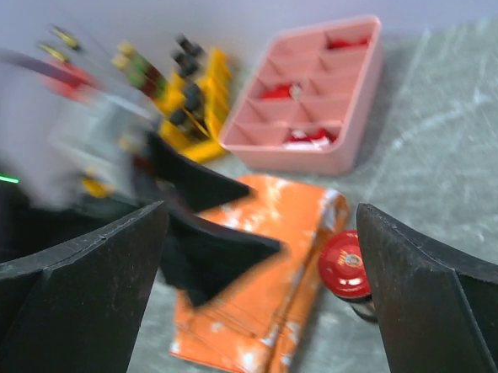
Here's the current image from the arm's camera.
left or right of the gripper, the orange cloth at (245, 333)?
I'm going with left.
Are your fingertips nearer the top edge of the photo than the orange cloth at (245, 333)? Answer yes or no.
Yes.
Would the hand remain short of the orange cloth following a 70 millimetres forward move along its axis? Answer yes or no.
no
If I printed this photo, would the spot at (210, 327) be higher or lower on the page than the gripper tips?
In the photo, the spot at (210, 327) appears lower than the gripper tips.
